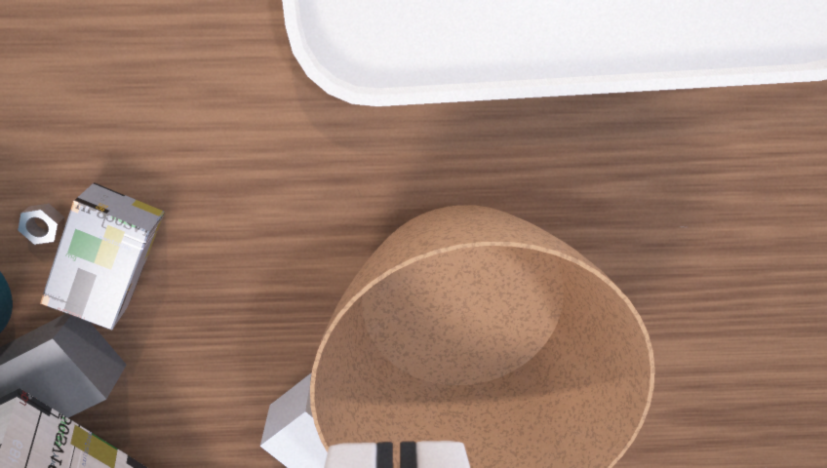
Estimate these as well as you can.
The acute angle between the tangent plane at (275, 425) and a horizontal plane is 90°.
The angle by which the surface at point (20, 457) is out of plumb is 0°.
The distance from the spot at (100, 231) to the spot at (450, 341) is 17.4 centimeters.
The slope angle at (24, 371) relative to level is 0°.
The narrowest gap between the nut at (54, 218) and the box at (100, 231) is 0.7 centimeters.
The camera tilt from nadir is 25°.
